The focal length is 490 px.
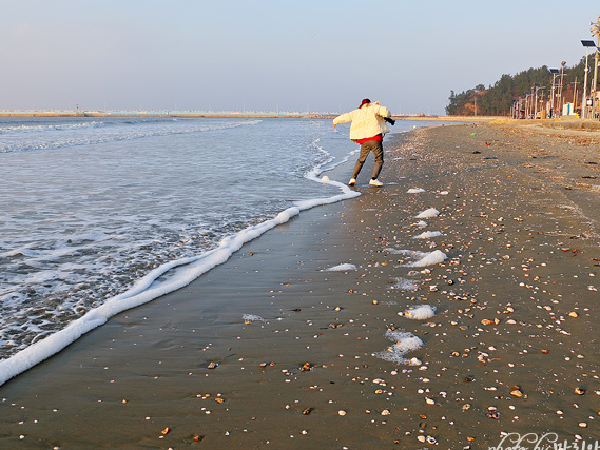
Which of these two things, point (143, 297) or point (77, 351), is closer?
point (77, 351)

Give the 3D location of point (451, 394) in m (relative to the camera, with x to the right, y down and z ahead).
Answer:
(0.86, 0.96, 2.77)

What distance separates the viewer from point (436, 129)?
63.2 m

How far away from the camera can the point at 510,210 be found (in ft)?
26.9

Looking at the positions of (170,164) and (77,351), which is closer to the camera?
(77,351)

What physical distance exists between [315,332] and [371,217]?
479 cm

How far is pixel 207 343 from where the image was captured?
143 inches

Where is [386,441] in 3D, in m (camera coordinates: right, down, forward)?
(0.42, 1.05, 2.41)

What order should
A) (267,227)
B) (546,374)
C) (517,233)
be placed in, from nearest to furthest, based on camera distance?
(546,374), (517,233), (267,227)

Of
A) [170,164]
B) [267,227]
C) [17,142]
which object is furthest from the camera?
[17,142]

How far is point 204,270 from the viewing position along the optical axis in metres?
5.49

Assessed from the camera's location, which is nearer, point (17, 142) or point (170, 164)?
point (170, 164)

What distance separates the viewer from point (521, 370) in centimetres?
301

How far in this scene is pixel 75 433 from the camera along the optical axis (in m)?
2.60

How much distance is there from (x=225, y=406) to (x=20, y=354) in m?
1.64

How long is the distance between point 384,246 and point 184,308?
287 centimetres

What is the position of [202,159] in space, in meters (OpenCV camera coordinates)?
(-4.02, -2.73, 20.40)

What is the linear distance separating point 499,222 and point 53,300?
5941mm

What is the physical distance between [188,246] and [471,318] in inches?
156

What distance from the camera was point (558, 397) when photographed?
8.87 feet

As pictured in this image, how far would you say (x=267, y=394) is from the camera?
289 cm

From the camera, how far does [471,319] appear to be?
151 inches

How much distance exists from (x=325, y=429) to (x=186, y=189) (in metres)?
10.0
